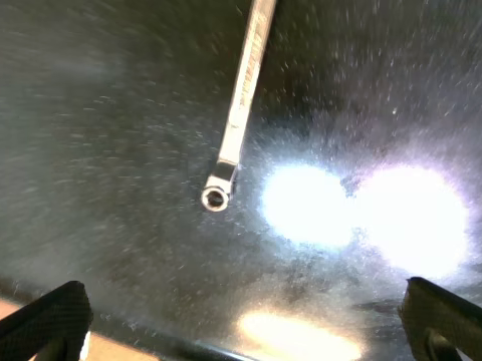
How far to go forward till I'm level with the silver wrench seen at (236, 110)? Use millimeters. About 141 mm
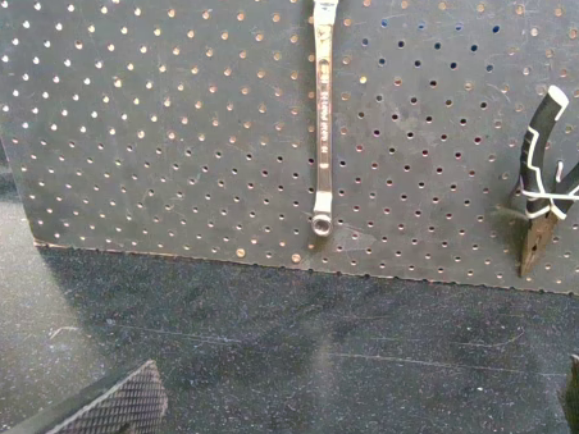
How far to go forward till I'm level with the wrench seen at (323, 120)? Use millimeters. About 250 mm
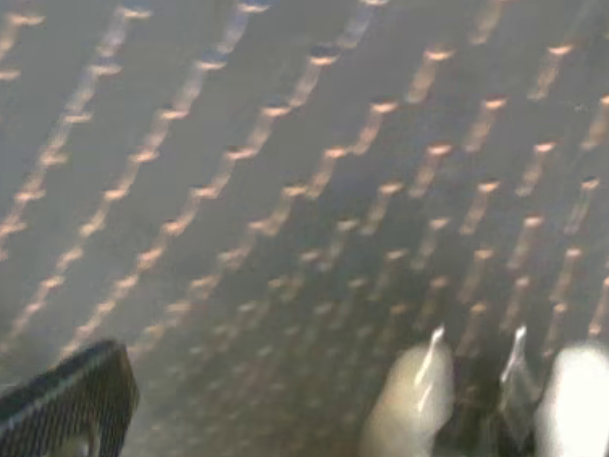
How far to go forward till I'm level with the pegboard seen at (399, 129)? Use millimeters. About 51 mm
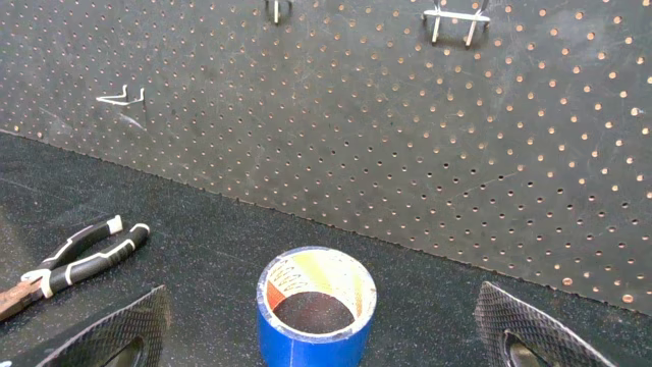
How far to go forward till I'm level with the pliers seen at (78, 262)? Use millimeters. About 146 mm
